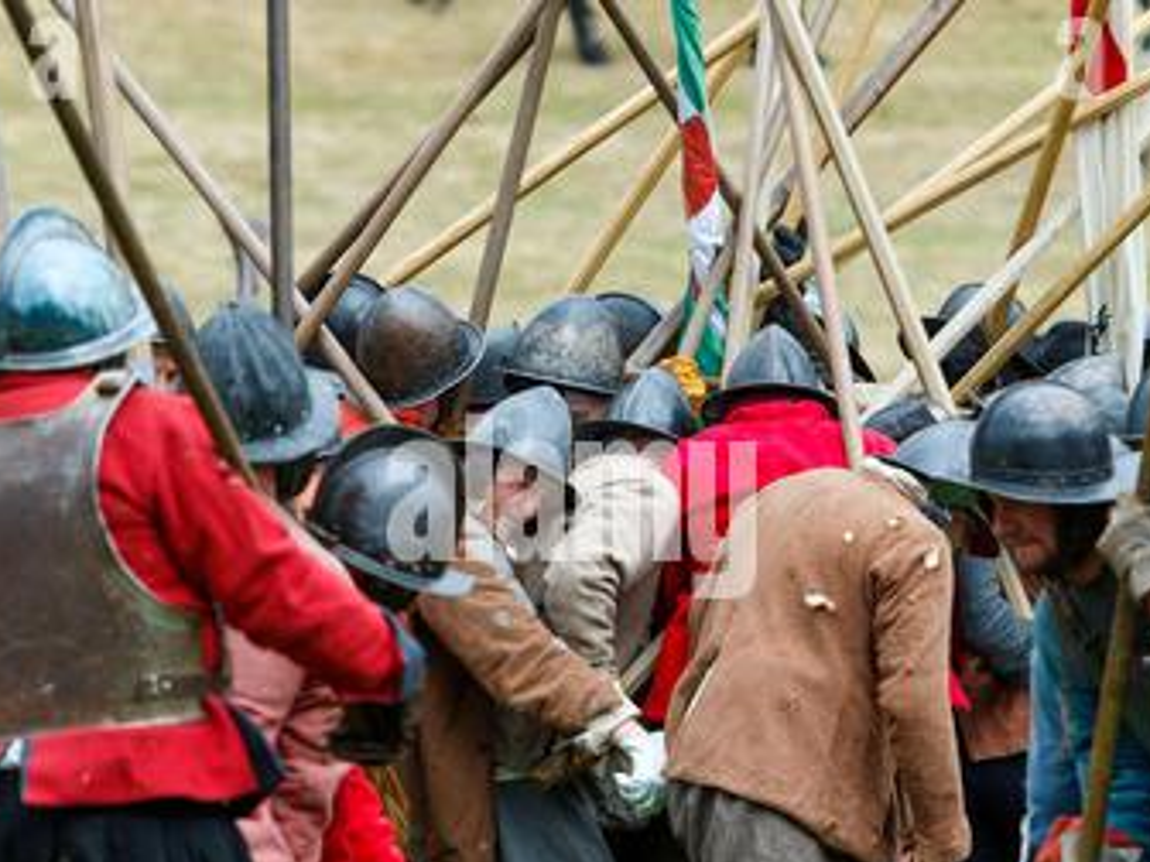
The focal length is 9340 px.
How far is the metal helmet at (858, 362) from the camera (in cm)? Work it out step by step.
Edges: (764, 307), (875, 374)
Real size ≈ 34.5 cm
Size in pixels = √((875 − 764)² + (374 − 307)²) = 130 px
Distance from the camera = focal length × real size / size in pixels = 9340 × 34.5 / 130 = 2478.7 cm
